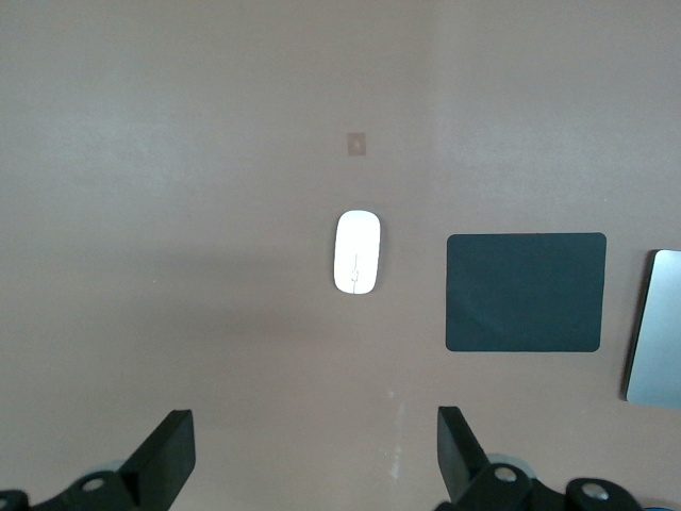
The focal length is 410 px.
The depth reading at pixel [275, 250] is 574 mm.
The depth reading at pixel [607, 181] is 527 mm.
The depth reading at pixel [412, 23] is 521 mm.
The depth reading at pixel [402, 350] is 578 mm.
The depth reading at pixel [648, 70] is 507 mm.
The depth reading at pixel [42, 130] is 577 mm.
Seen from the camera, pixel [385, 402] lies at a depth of 590 mm.
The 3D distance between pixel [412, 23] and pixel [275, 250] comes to 345 mm.
